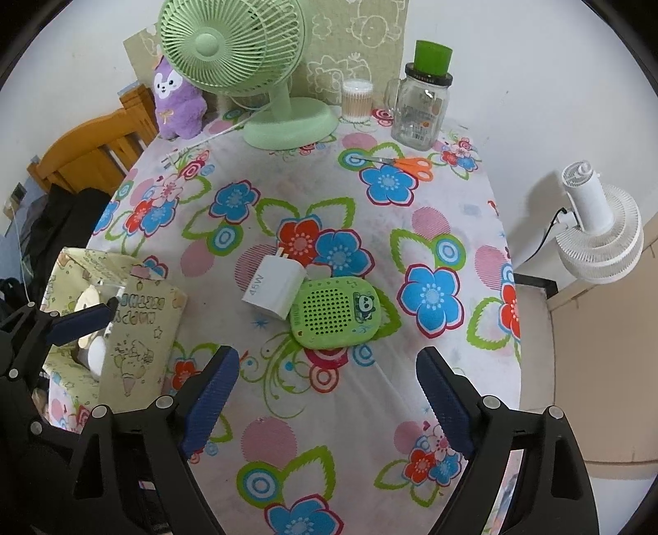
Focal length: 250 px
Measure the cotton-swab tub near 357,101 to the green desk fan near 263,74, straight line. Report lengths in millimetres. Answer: 193 mm
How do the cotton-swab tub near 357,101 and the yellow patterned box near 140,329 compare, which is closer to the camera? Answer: The yellow patterned box
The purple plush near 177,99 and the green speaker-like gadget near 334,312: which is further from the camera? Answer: The purple plush
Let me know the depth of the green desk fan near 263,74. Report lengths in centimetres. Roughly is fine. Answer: 23 cm
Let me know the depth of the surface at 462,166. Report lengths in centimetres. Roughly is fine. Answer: 35 cm
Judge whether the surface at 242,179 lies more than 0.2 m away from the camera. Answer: Yes
